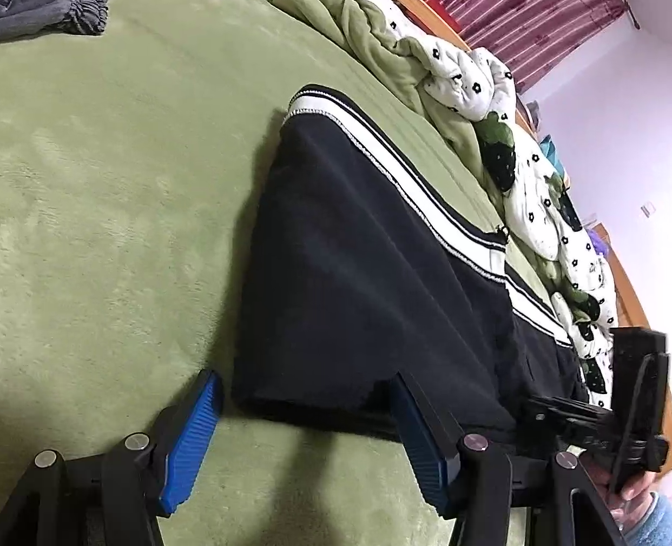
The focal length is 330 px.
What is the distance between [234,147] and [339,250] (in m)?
0.095

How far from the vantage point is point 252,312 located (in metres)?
0.124

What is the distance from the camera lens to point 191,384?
3.88 inches

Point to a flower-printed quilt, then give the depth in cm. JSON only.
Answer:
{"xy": [474, 84], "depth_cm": 64.6}

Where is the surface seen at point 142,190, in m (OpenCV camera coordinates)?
(-0.082, -0.037, 0.123)

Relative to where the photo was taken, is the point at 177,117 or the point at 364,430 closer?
the point at 364,430

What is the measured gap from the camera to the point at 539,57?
6.065 feet

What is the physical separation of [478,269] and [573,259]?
83.3 cm

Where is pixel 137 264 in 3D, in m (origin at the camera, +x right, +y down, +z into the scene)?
(-0.072, -0.004, 0.106)

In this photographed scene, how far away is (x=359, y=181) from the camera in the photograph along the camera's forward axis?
0.677 ft

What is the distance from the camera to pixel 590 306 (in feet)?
2.800

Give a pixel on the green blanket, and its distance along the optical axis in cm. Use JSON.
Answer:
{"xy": [41, 241], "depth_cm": 8.1}

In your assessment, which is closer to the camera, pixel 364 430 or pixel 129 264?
pixel 129 264

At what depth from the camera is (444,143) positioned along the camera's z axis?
734 millimetres

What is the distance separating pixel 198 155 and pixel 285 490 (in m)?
0.163

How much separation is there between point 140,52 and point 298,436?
0.867 feet

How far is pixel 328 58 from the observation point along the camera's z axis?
1.576 feet

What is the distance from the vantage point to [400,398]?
4.29 inches

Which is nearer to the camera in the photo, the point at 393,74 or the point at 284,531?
the point at 284,531
